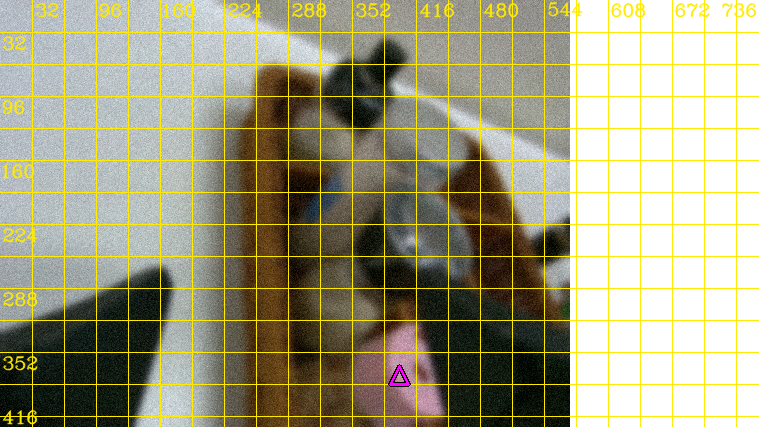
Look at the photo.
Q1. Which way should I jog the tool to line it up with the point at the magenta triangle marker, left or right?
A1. Right.

